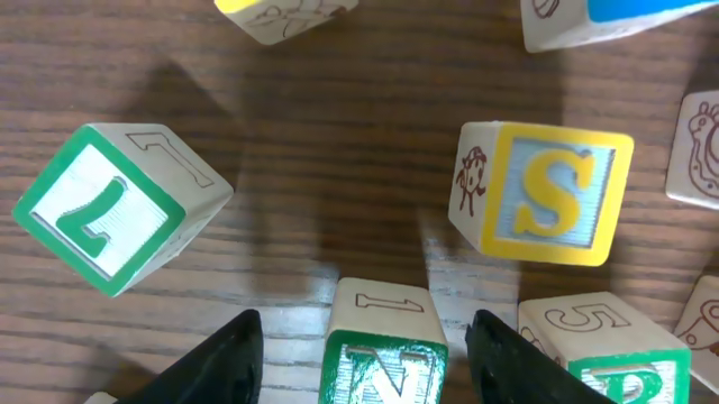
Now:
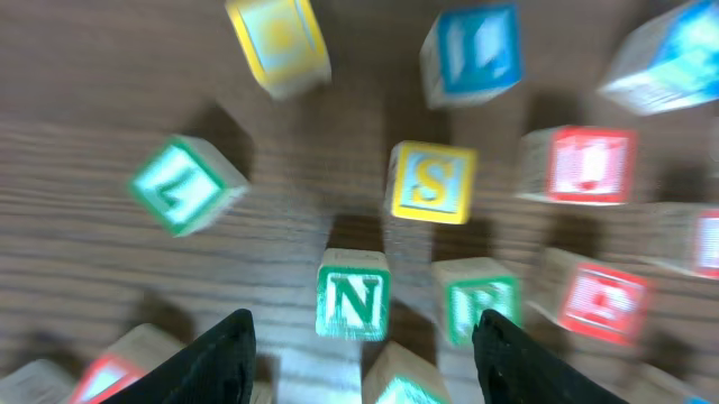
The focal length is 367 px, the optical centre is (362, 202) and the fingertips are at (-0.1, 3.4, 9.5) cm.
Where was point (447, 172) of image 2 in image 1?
[582, 176]
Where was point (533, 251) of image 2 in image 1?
[680, 282]
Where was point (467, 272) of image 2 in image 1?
[598, 334]
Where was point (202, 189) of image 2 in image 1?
[142, 217]
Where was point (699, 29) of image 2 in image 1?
out of view
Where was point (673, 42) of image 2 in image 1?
out of view
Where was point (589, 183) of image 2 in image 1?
out of view
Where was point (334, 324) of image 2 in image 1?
out of view
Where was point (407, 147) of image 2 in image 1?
[506, 133]
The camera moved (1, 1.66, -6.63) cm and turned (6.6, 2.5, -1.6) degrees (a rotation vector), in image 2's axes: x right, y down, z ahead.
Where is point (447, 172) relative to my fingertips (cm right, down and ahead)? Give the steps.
Match in image 1: (582, 176)
Lens distortion: small
With the camera's turn undone = (582, 176) rotated by (-6.6, -2.5, 1.6) degrees = (561, 224)
Shift in x = 561 - 447 = 114 px
Pixels from centre = 561 - 362 = 199 px
Depth = (focal length * move right - pixels from centre * move ahead) / shift = (367 * 1 - 199 * (-6.63)) / 114 = (367 - (-1319.37)) / 114 = 1686.37 / 114 = 14.8 cm
Right of the camera = (x - centre x) * depth / focal length = (447 - 362) * 14.8 / 367 = 3.4 cm
Down from the camera = (y - centre y) * depth / focal length = (172 - 202) * 14.8 / 367 = -1.2 cm
Offset = (right, down, depth) - fingertips = (3.4, -1.2, 14.8) - (-0.1, 3.4, 9.5) = (3.5, -4.6, 5.3) cm
Would closing now pinch that exact spot? no
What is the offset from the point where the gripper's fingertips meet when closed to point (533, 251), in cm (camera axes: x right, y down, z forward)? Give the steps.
Match in image 1: (680, 282)
Lens distortion: small
With the camera's turn undone = (680, 282) rotated by (-6.6, -2.5, 1.6) degrees = (660, 333)
Shift in x = 660 - 533 = 127 px
Pixels from centre = 660 - 362 = 298 px
Depth = (focal length * move right - pixels from centre * move ahead) / shift = (367 * 1 - 298 * (-6.63)) / 127 = (367 - (-1975.74)) / 127 = 2342.74 / 127 = 18.4 cm
Right of the camera = (x - centre x) * depth / focal length = (533 - 362) * 18.4 / 367 = 8.6 cm
Down from the camera = (y - centre y) * depth / focal length = (251 - 202) * 18.4 / 367 = 2.5 cm
Offset = (right, down, depth) - fingertips = (8.6, 2.5, 18.4) - (-0.1, 3.4, 9.5) = (8.7, -0.9, 8.9) cm
Would closing now pinch that exact spot? no
